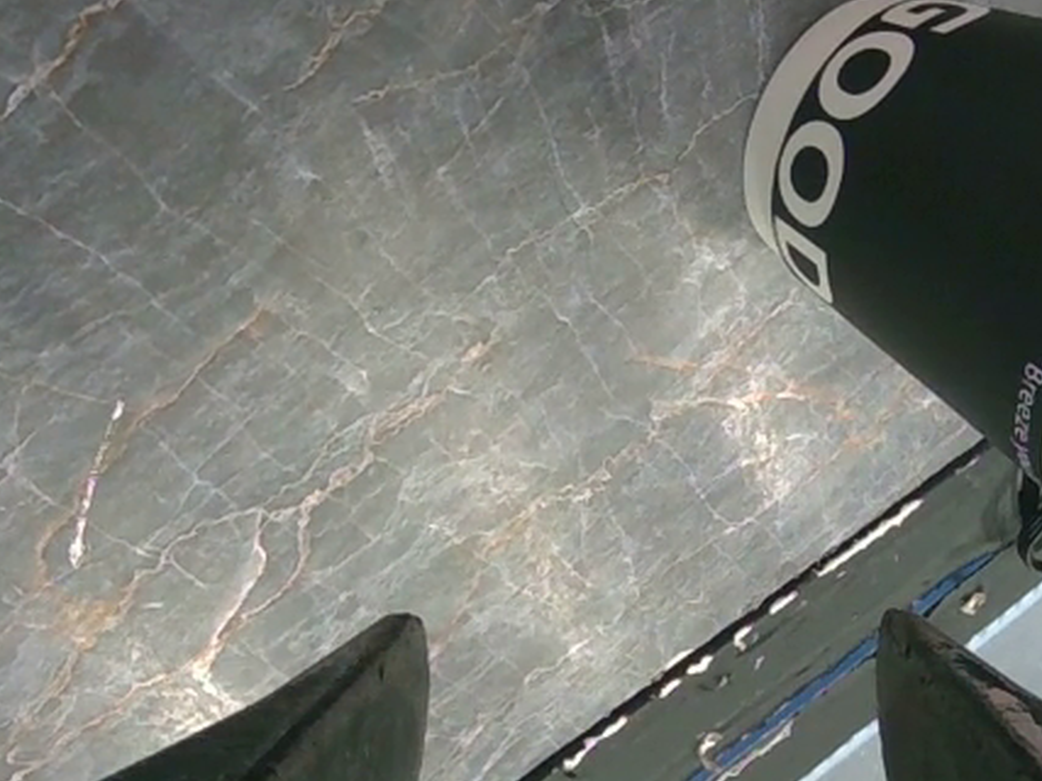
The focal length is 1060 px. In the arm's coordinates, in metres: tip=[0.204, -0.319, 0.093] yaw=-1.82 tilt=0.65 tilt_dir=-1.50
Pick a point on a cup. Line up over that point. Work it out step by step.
Cup: pixel (977, 181)
Going straight down, the gripper lands at: (391, 372)
Gap right in the image ≈ 0.081 m
Gap up in the image ≈ 0.039 m
Image right, in the arm's axes = (cos(yaw), sin(yaw)) = (cos(-1.82), sin(-1.82)) = (-0.247, -0.969)
Image up, in the arm's axes = (-sin(yaw), cos(yaw)) = (0.969, -0.247)
Move = gap right × image right + gap up × image up = 0.081 × (-0.247, -0.969) + 0.039 × (0.969, -0.247) = (0.018, -0.088) m
Goal = tip + move = (0.204, -0.319) + (0.018, -0.088) = (0.222, -0.407) m
Distance to move = √(0.018² + (-0.088)²) = 0.090 m
Lined up already (within 0.02 m)? 0.090 ≥ 0.02, so no
